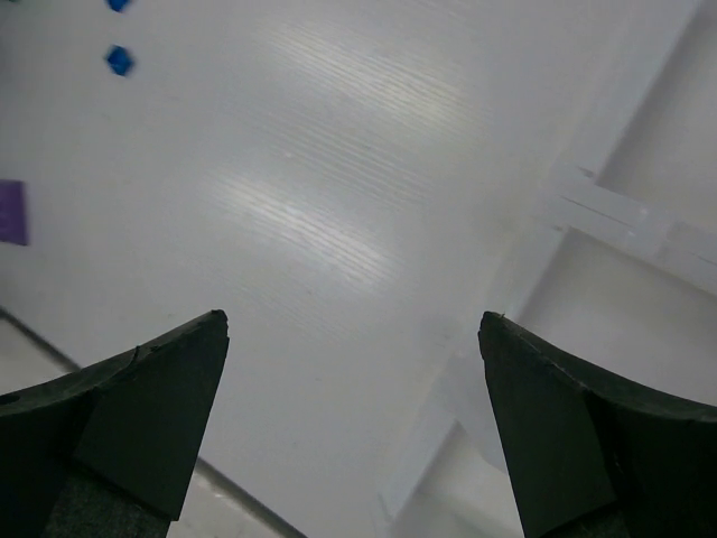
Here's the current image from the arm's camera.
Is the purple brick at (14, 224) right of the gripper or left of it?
Left for the purple brick at (14, 224).
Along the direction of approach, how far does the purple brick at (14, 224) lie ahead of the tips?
21.2 centimetres or so.
